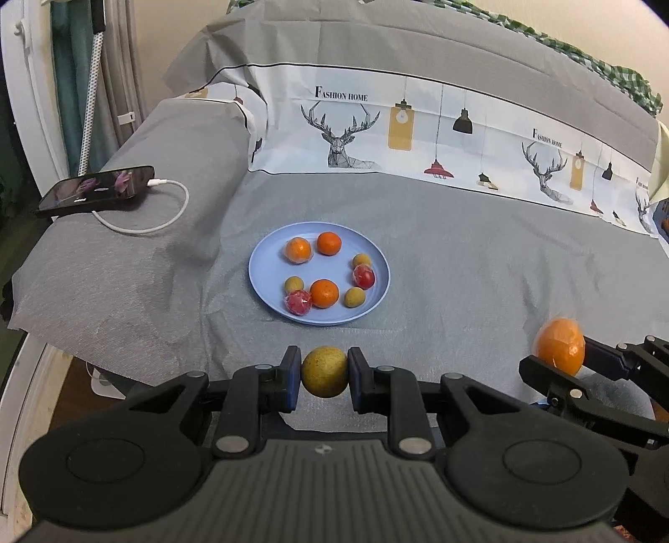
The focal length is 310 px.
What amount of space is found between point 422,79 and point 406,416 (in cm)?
79.5

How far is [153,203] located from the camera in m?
0.300

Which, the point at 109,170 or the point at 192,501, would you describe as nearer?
the point at 192,501

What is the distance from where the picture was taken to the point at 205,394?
8.9cm

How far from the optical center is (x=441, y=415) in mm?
91

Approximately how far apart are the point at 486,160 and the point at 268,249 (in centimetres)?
64.8

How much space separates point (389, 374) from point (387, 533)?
67mm

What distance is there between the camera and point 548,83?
58.0 centimetres

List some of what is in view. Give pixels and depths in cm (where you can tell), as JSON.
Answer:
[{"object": "bed", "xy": [480, 272], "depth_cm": 48.6}, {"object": "yellow-green round fruit", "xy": [324, 371], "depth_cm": 12.4}, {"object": "white cable", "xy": [187, 198]}]

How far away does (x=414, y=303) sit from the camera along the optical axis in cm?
43.0

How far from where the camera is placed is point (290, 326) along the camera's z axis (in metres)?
0.385

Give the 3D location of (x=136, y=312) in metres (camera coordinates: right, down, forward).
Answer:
(-0.167, 0.030, 0.237)

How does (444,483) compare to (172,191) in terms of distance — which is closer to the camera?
(444,483)

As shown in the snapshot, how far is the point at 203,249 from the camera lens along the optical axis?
0.393 meters

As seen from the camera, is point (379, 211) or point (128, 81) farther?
point (128, 81)

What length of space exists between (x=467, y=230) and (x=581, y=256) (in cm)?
32.0

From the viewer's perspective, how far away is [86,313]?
206 millimetres

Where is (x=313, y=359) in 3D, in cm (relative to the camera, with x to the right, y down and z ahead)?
(-0.5, 3.4, 12.9)
